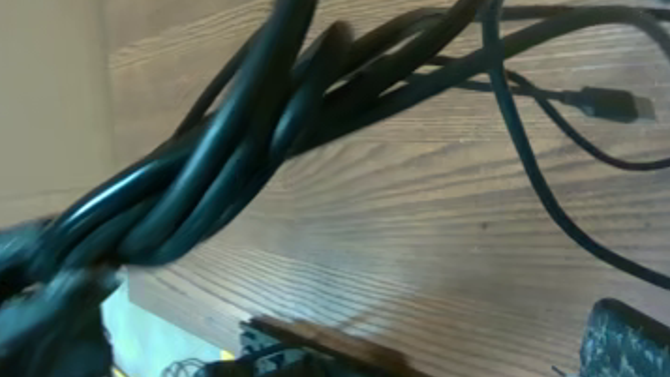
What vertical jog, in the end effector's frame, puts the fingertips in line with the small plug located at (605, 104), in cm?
8.5cm down
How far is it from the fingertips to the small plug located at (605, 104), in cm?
34.5cm
